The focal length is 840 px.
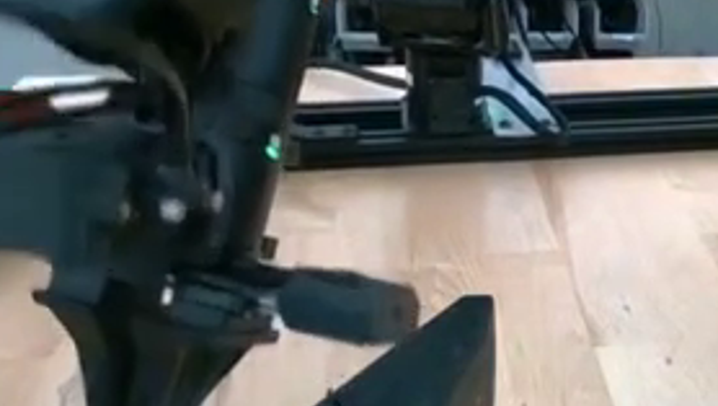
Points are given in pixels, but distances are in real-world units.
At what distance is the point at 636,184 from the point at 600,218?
2.19 inches

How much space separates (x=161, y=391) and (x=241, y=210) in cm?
7.0

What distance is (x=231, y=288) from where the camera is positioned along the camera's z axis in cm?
29.2

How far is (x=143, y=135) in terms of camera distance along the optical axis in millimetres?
263

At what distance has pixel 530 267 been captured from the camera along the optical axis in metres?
0.50

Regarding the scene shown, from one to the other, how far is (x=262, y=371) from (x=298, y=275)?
0.578 ft

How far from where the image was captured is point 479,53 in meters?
0.58

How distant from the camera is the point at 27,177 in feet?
0.86

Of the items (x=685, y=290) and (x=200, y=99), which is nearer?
(x=200, y=99)

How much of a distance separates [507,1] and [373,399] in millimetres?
571

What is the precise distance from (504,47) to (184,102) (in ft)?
1.26

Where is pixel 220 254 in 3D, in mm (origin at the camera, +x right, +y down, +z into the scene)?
(-45, 17, 300)

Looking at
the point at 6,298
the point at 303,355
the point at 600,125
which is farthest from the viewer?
the point at 600,125

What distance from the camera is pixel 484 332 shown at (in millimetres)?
92

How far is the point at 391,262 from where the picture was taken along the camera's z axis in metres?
0.52

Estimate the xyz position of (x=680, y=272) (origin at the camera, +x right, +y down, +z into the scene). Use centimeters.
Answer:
(19.4, 4.3, 47.9)

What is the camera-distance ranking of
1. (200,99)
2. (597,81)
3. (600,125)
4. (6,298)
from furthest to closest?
1. (597,81)
2. (600,125)
3. (6,298)
4. (200,99)

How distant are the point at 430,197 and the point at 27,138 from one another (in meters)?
0.34

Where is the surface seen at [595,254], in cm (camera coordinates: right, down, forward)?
(14.7, 3.2, 50.2)

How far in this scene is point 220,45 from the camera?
0.30 metres

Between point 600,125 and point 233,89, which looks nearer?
point 233,89

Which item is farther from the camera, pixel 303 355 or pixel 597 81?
pixel 597 81

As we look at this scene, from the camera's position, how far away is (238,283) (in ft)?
0.96
